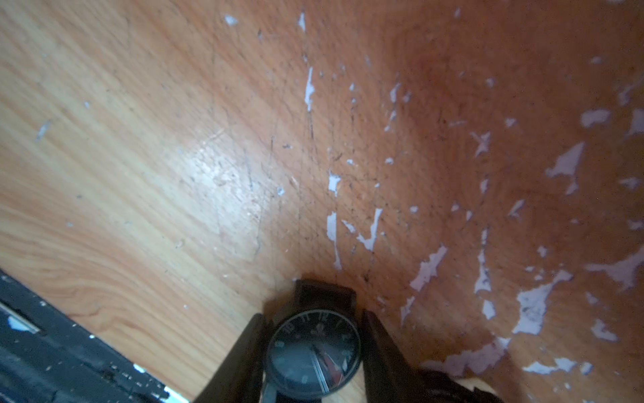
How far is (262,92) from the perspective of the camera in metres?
0.079

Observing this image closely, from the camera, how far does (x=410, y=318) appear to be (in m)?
0.099

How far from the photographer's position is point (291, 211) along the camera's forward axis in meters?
0.089

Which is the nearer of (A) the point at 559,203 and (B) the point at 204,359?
(A) the point at 559,203

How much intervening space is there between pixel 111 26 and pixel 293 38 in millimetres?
61

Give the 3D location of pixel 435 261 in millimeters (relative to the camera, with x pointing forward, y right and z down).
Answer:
(93, 50, 25)

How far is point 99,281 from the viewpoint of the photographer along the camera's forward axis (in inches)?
3.89

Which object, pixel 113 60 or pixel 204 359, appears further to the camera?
pixel 204 359

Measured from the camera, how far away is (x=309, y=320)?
8.2 cm

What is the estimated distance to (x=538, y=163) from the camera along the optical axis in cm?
8.3

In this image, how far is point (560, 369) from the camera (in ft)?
0.341

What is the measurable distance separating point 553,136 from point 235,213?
120mm

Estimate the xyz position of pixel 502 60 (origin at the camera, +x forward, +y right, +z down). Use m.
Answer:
(0.075, 0.063, -0.042)

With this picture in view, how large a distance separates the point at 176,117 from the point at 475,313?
0.466 feet

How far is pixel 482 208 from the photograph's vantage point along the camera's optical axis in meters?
0.087

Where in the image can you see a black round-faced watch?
(314, 351)

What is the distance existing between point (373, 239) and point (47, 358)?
0.171 meters
